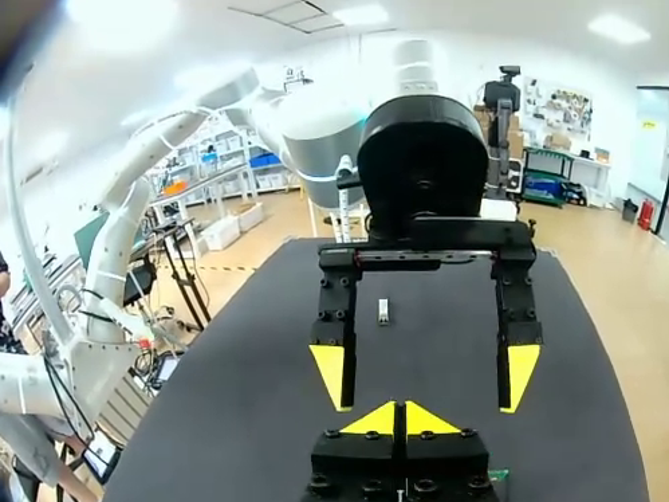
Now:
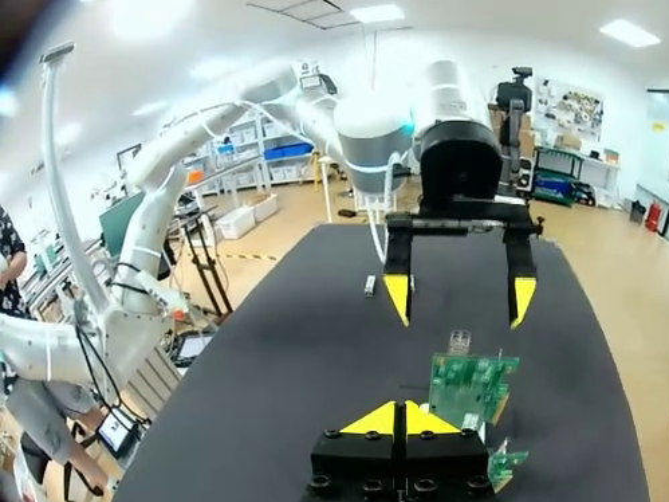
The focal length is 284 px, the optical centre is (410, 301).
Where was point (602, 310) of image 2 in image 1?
[598, 315]
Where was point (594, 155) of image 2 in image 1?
[584, 154]
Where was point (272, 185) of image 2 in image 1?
[259, 194]
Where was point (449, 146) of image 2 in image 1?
[398, 137]
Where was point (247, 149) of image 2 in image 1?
[232, 157]
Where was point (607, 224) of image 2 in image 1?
[600, 224]
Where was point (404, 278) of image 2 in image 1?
[340, 345]
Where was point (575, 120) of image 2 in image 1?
[564, 119]
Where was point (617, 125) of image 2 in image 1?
[607, 123]
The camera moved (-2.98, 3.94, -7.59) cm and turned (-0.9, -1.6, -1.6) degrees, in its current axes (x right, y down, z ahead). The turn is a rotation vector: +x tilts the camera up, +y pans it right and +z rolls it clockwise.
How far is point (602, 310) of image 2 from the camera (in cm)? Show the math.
Same point in image 1: (598, 315)
Lens distortion: too large to triangulate
Estimated depth ≈ 160.8 cm
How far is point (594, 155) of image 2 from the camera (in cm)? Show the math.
Same point in image 1: (584, 154)
Lens distortion: too large to triangulate
Estimated depth ≈ 329.4 cm
